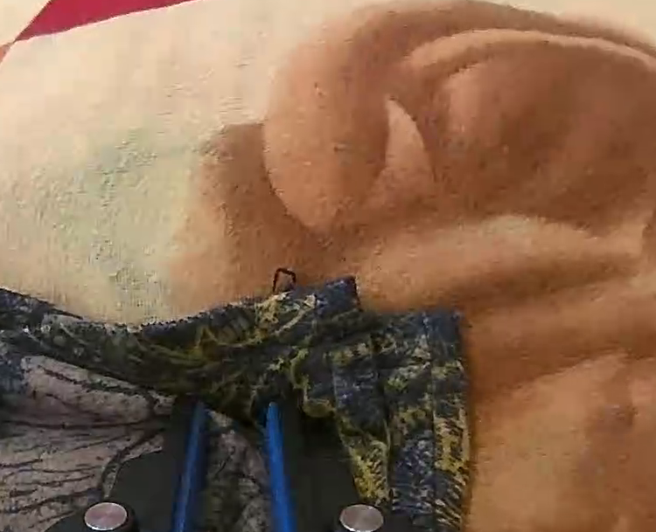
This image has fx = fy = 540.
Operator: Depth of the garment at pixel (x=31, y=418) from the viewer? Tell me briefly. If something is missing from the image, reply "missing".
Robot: Its depth is about 10.8 centimetres.
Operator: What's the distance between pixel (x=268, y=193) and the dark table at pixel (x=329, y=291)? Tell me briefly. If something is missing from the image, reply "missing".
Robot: missing
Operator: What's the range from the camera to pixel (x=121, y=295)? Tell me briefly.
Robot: About 12.5 centimetres from the camera.
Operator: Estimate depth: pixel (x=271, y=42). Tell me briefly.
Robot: Maybe 14.1 centimetres.
